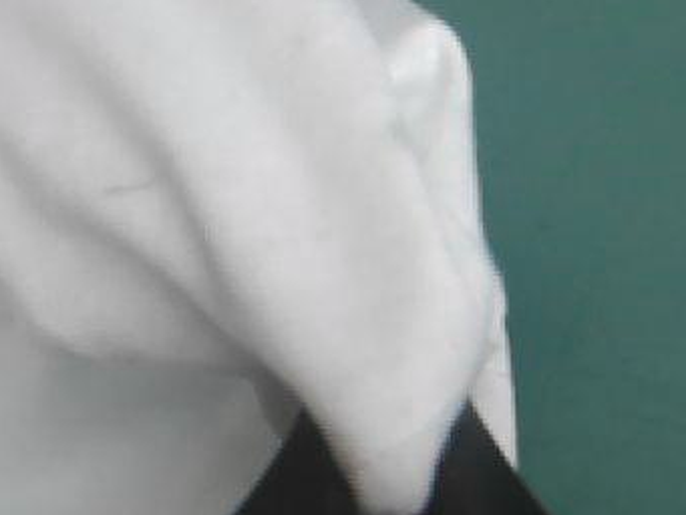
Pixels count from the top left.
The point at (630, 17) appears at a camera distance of 10 inches.
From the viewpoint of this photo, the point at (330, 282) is 4 inches away.
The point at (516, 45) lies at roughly 10 inches from the camera.
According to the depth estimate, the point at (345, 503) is 4 inches from the camera.
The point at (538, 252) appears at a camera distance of 10 inches.
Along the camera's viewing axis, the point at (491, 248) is 11 inches out.
